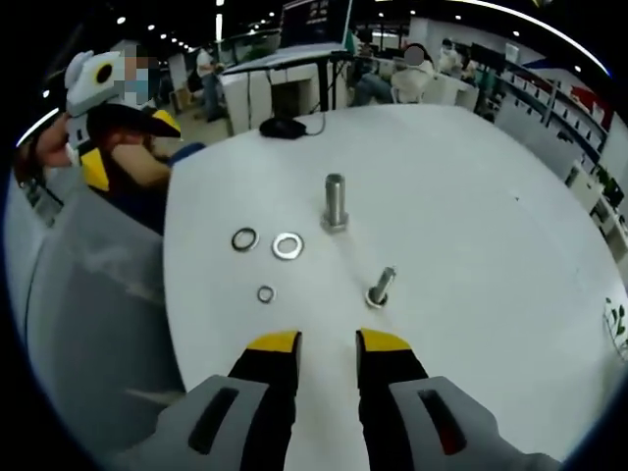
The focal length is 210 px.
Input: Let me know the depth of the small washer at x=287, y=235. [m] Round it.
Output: Roughly 0.24 metres.
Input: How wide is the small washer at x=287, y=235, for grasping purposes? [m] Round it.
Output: Roughly 0.03 metres.
